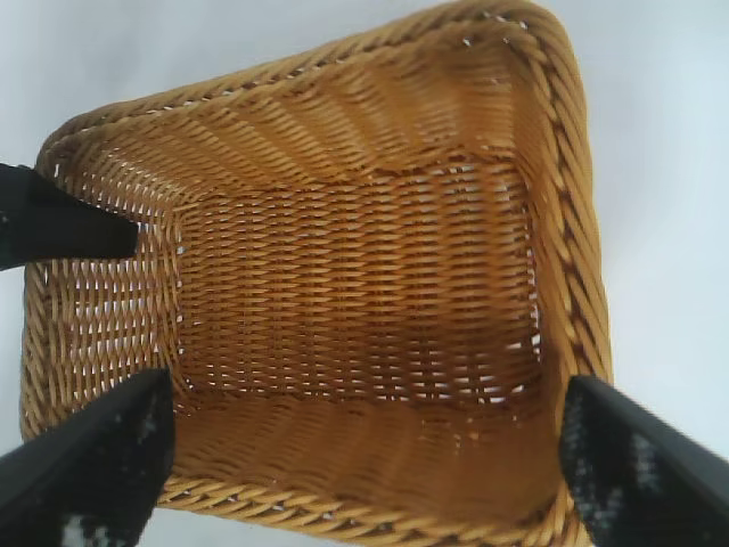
the depth at pixel (89, 312)?
[a] 0.32 meters
[b] 0.17 meters
[a]
the depth at pixel (263, 184)?
[a] 0.34 meters
[b] 0.19 meters
[c] 0.63 meters
[a]
the depth at pixel (620, 226)?
[a] 0.29 meters
[b] 0.48 meters
[c] 0.18 meters
[a]
the depth at pixel (272, 383)?
[a] 0.74 meters
[b] 0.34 meters
[c] 1.59 meters
[d] 0.16 meters
[b]
